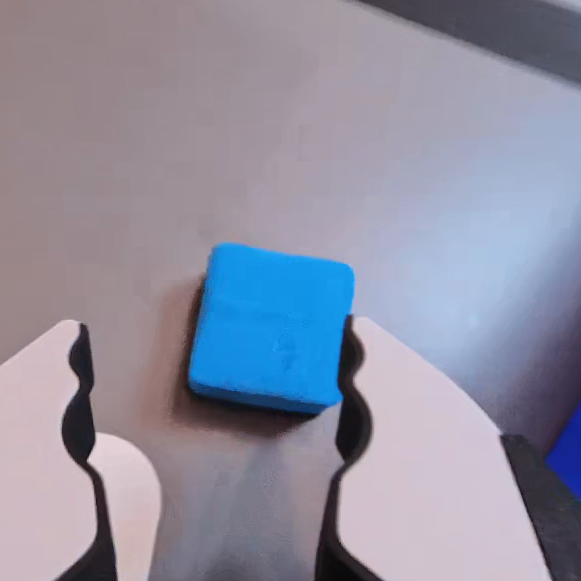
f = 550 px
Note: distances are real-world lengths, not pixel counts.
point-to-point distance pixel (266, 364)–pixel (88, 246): 8.2 cm
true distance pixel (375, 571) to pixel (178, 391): 12.5 cm
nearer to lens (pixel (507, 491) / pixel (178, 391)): pixel (507, 491)
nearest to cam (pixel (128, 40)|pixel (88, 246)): pixel (88, 246)
